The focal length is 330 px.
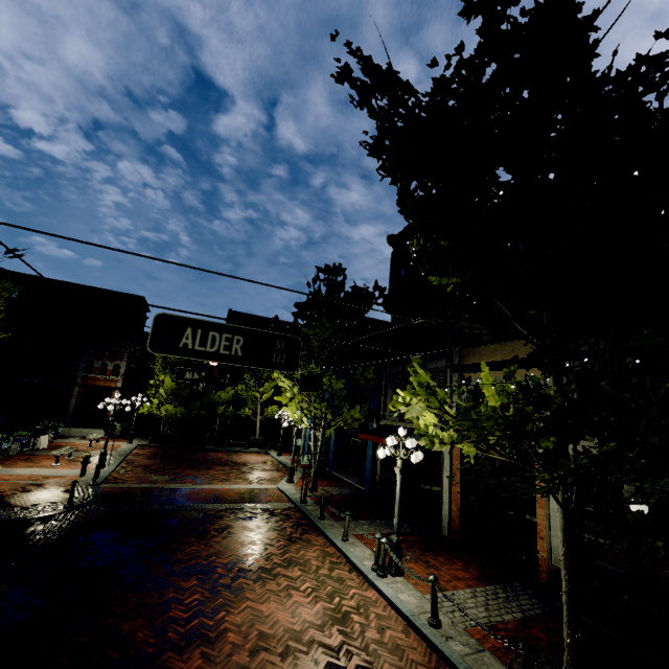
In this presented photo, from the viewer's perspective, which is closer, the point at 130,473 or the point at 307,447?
the point at 130,473

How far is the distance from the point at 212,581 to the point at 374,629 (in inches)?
149

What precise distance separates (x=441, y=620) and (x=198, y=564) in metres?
5.86

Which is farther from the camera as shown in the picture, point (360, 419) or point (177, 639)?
point (360, 419)

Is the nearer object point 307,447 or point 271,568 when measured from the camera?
point 271,568

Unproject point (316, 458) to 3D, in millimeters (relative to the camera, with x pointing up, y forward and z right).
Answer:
(-6209, 16766, -917)

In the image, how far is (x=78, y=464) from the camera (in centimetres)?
1706

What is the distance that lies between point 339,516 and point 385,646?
22.8 ft

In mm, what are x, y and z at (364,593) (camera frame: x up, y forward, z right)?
(-6121, 7914, 705)

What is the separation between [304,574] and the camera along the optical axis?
8516 millimetres

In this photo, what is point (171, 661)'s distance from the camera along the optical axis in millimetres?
5340

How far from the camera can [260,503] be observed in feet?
46.1

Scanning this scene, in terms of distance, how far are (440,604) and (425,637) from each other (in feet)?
4.29

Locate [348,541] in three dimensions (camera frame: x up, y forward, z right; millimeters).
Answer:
(-6523, 10516, 444)

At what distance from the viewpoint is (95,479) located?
13695 millimetres

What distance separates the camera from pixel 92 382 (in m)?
29.0

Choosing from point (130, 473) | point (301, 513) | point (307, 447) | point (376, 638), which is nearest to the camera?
point (376, 638)

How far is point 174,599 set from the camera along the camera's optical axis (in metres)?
6.94

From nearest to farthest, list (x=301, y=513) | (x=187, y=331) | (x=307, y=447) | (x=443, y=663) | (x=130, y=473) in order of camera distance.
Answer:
(x=187, y=331)
(x=443, y=663)
(x=301, y=513)
(x=130, y=473)
(x=307, y=447)

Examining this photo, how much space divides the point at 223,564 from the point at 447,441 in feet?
21.9

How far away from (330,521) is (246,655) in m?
6.99

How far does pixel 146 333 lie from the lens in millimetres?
37750

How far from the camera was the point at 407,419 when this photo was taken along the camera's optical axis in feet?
52.7
